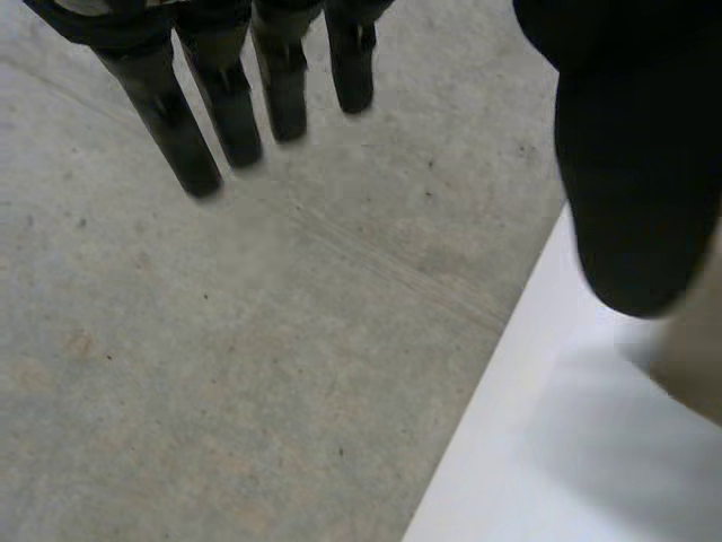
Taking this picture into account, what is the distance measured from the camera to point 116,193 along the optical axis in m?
0.518

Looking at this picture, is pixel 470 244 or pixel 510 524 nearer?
pixel 510 524

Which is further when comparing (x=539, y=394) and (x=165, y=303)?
(x=165, y=303)

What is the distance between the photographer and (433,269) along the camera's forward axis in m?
0.520

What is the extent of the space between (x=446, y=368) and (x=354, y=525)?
19.3 cm

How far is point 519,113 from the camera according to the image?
1.839 ft

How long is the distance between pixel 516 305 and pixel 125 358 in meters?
0.445

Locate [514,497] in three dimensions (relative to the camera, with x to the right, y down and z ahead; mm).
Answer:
(99, 145, 286)

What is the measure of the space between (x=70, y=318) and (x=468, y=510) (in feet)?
1.491

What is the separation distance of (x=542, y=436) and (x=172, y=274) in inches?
16.20

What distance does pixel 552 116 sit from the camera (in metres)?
0.562

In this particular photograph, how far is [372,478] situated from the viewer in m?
0.475

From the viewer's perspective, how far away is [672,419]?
19.1 cm

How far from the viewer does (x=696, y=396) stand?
183 millimetres

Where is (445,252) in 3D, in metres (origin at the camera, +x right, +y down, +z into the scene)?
(0.098, -0.027, 0.524)

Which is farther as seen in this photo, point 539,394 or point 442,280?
point 442,280

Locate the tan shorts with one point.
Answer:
[693,349]

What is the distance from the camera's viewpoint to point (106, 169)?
523mm
